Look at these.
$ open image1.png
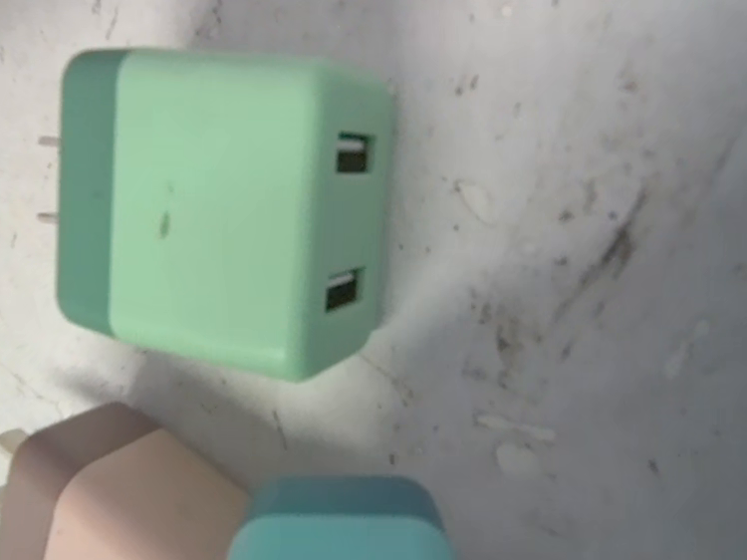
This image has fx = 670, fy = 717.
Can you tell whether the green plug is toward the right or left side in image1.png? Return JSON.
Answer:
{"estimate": "left"}
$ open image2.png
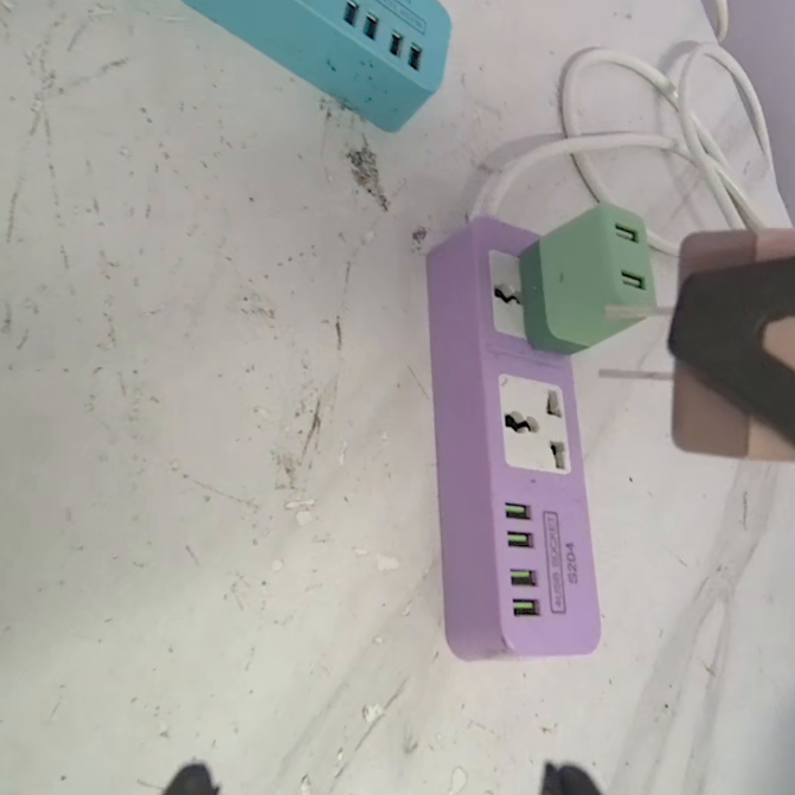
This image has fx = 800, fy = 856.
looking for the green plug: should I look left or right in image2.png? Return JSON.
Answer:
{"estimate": "right"}
